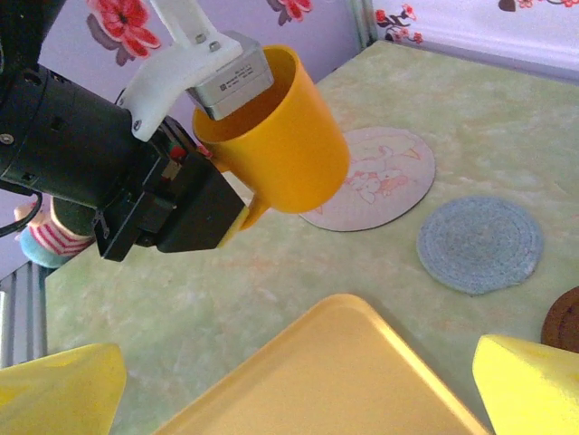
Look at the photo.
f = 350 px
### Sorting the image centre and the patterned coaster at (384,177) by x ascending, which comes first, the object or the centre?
the centre

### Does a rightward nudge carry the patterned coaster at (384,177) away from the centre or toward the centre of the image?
away from the centre

